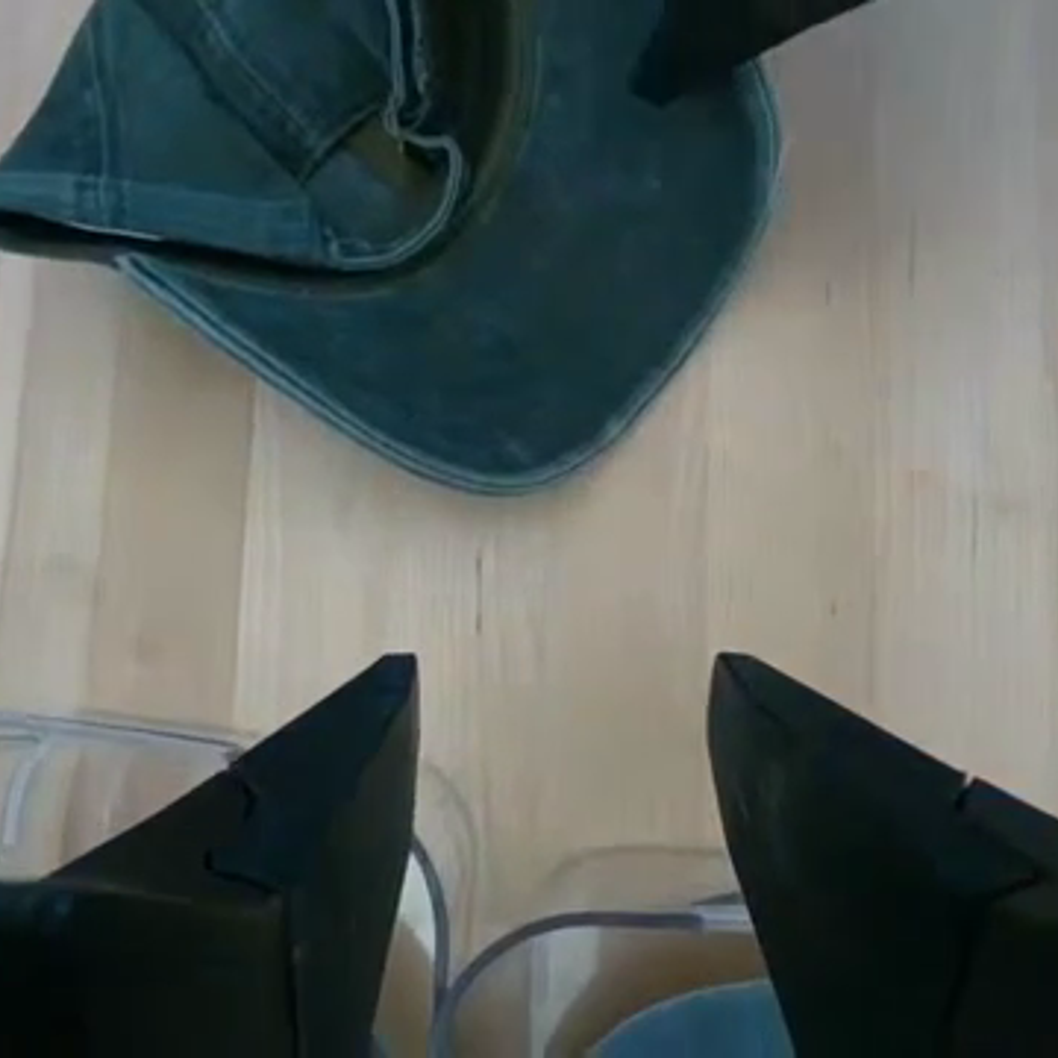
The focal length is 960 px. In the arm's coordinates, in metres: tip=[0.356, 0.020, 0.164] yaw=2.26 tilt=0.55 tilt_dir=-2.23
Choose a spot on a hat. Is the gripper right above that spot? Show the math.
Hat: pixel (377, 177)
Spot straight below the gripper: (598, 713)
Gap right in the image: about -0.059 m
Gap up in the image: about 0.152 m
Image right, in the arm's axes = (cos(yaw), sin(yaw)) = (cos(2.26), sin(2.26)) = (-0.636, 0.772)
Image up, in the arm's axes = (-sin(yaw), cos(yaw)) = (-0.772, -0.636)
Move = gap right * image right + gap up * image up = -0.059 * (-0.636, 0.772) + 0.152 * (-0.772, -0.636) = (-0.080, -0.142) m
Target = tip + move = (0.356, 0.020) + (-0.080, -0.142) = (0.276, -0.122) m
Distance to move = sqrt((-0.080)^2 + (-0.142)^2) = 0.163 m
Lined up (within 0.02 m)? 0.163 >= 0.02, so no
